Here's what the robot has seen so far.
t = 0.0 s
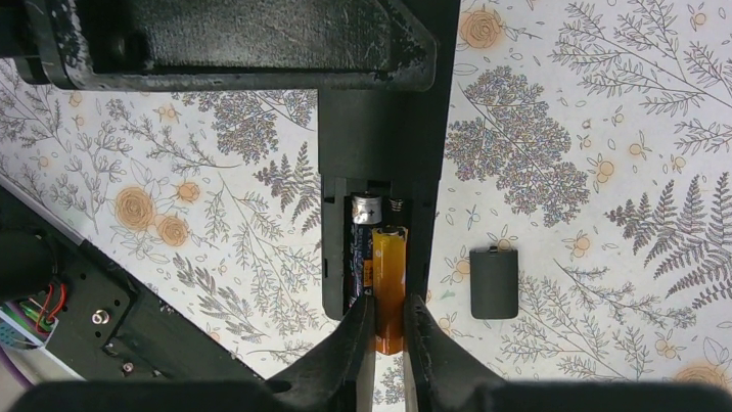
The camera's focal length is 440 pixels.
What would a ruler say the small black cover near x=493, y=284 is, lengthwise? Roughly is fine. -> 6 cm or so.
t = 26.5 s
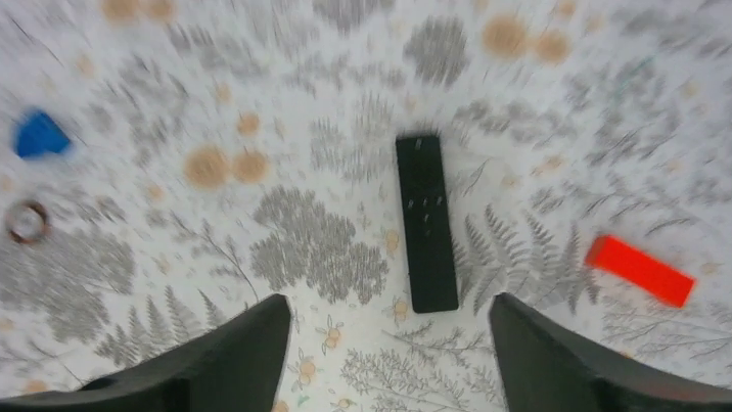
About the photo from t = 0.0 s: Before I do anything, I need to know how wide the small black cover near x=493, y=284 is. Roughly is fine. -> I'd estimate 4 cm.
